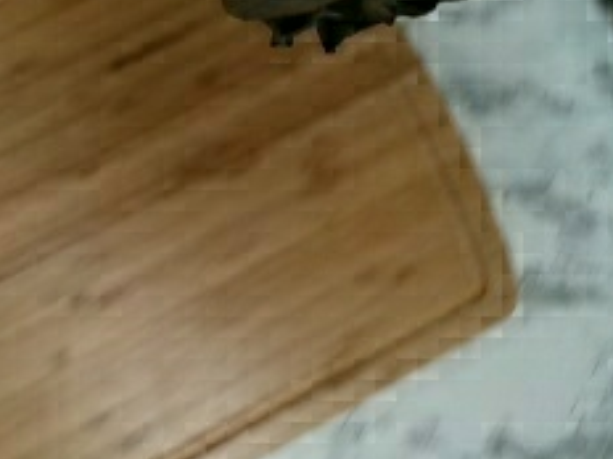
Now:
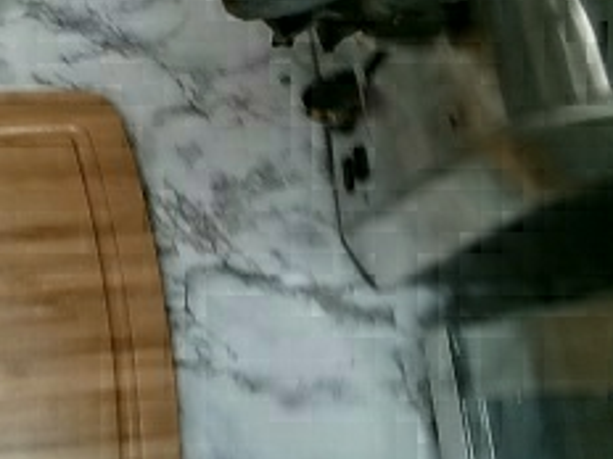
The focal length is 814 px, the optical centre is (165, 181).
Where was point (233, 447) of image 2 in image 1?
[461, 70]
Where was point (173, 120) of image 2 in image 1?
out of view
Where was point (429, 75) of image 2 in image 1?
out of view
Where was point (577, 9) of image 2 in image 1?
out of view
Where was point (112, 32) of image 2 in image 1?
out of view
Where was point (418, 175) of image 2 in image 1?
out of view
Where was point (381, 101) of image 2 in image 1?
out of view
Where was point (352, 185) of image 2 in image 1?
out of view
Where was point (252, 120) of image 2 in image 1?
out of view
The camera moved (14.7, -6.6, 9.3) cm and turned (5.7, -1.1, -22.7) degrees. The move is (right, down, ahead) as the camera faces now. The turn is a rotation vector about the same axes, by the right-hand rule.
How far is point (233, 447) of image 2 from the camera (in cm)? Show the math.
Same point in image 1: (461, 70)
Lens distortion: small
Corrected for the turn = (461, 70) rotated by (-5.7, 1.1, 22.7) degrees = (482, 275)
Shift in x = 482 − 233 = 249 px
Pixels from centre = 482 − 165 = 317 px
Depth = (focal length × move right − pixels from centre × move ahead) ÷ shift = (814 × 14.7 − 317 × 9.3) ÷ 249 = (11965.8 − 2948.1) ÷ 249 = 9017.7 ÷ 249 = 36.2 cm
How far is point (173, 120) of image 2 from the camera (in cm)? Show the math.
Same point in image 1: out of view, so can't triangulate
Depth ≈ 40.9 cm
